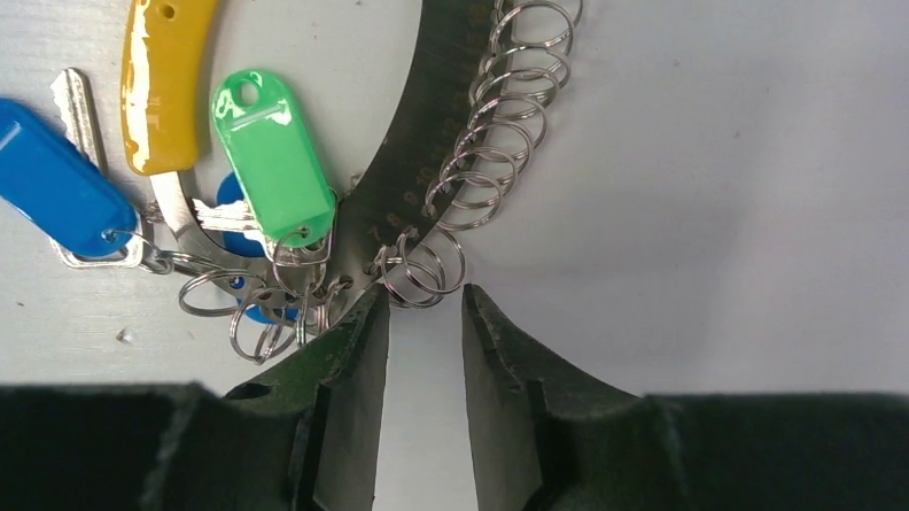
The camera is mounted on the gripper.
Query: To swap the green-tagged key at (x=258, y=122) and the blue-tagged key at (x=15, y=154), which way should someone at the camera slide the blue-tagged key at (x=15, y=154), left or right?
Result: right
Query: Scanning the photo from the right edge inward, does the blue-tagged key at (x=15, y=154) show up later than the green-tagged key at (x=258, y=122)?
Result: yes
